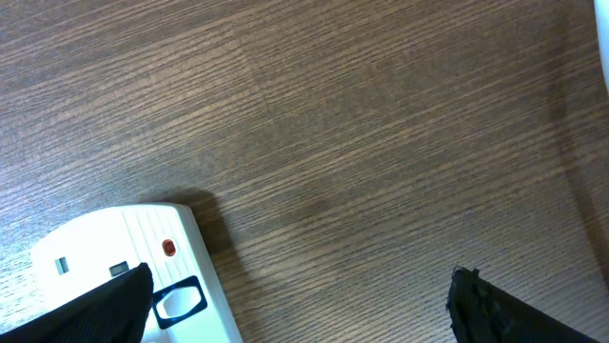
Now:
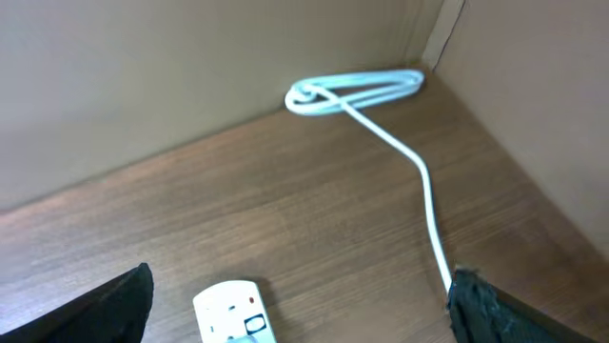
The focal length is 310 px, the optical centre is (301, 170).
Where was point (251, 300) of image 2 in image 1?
[169, 248]
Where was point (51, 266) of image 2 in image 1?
out of view
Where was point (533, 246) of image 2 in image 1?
out of view
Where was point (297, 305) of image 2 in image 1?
[278, 249]
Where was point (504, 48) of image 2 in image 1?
out of view
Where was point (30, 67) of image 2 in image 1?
out of view
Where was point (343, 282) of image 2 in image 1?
[382, 198]
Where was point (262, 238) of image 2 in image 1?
[197, 104]
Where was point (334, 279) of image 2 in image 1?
[361, 192]
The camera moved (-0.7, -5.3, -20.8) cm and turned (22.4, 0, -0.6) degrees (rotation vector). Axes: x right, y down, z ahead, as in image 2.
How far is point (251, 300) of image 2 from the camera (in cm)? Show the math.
Same point in image 1: (169, 248)
Lens distortion: small
With the camera's turn undone = (169, 248) rotated by (-22.4, 0, 0.6) degrees = (140, 398)
Disparity in x = 140 − 251 = -111 px
Pixels from centre = 140 − 301 = -161 px
Depth = (focal length × move right − pixels from centre × move ahead) ÷ disparity = (310 × (-0.7) − (-161) × (-20.8)) ÷ (-111) = (-217 − 3348.8) ÷ (-111) = -3565.8 ÷ (-111) = 32.1 cm
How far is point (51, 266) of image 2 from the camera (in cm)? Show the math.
Same point in image 1: out of view, so can't triangulate
Estimated depth ≈ 36.1 cm
